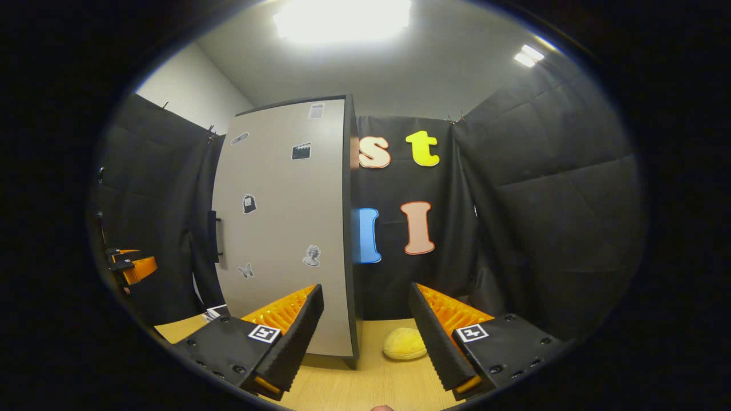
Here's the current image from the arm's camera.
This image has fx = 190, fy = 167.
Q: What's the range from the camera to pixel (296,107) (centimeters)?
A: 38.1 centimeters.
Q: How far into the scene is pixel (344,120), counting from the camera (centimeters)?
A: 36.6 centimeters.
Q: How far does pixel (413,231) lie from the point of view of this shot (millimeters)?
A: 806 millimeters.
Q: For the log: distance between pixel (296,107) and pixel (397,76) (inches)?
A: 63.9 inches.
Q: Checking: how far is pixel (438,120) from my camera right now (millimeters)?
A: 928 millimeters.
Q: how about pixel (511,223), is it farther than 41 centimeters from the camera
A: Yes.
